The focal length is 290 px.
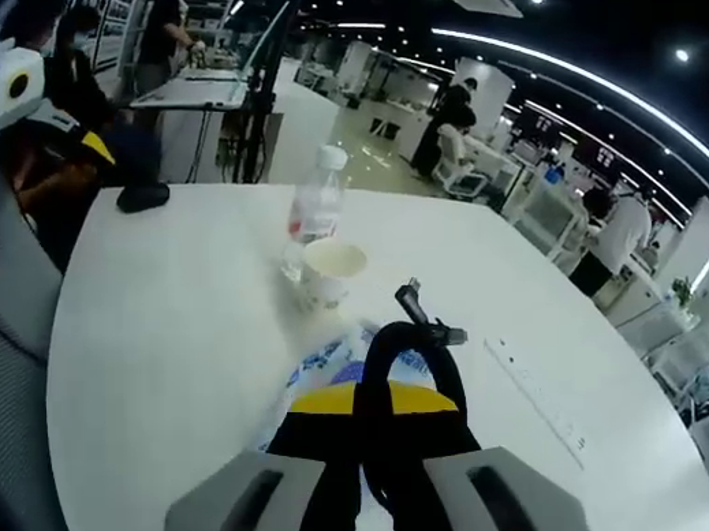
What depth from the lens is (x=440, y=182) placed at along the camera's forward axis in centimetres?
288.2

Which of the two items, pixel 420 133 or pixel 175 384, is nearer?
pixel 175 384

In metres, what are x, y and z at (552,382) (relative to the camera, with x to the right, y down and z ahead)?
(0.327, 0.200, 0.371)

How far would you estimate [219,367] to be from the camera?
0.832 ft

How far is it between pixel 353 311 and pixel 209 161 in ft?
5.834

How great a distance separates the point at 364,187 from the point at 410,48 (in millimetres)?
4585

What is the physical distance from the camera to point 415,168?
3704 mm

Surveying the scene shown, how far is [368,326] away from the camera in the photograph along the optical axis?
340 millimetres

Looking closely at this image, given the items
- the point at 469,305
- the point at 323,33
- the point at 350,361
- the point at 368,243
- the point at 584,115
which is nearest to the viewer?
the point at 350,361

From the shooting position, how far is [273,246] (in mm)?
429

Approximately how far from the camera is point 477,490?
0.046 m

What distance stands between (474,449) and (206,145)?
1.996 meters

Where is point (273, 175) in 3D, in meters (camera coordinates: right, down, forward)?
(-0.598, -0.658, 1.996)

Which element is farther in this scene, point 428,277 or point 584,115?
point 584,115

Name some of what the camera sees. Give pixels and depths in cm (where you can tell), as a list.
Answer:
- black looped cord [402, 340]
- bottle [313, 210]: 32.6 cm
- long socket strip [532, 395]: 34.0 cm

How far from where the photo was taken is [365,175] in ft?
10.077

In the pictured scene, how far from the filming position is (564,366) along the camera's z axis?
41.0 cm

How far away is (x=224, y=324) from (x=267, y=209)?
0.869 feet
